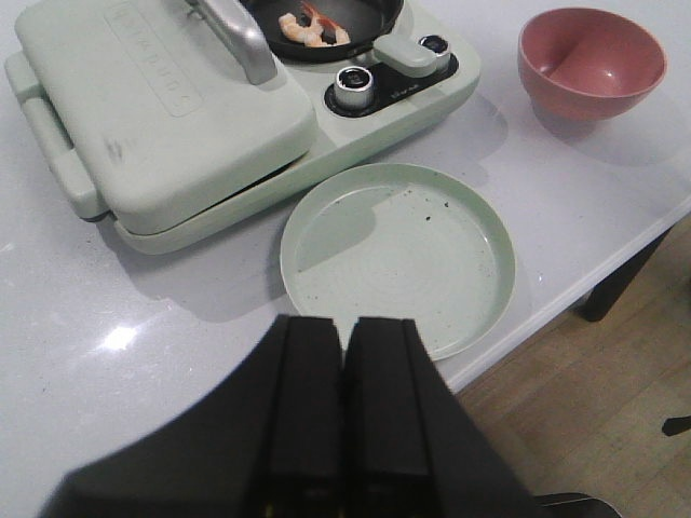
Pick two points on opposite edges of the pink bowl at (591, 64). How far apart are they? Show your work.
Physical size ~ 13.6 cm
Edge pixels: (518, 63), (665, 63)
Apparent size = 665 - 518 = 147 px
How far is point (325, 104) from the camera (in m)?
0.454
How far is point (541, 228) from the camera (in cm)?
45.8
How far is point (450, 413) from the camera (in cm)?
8.3
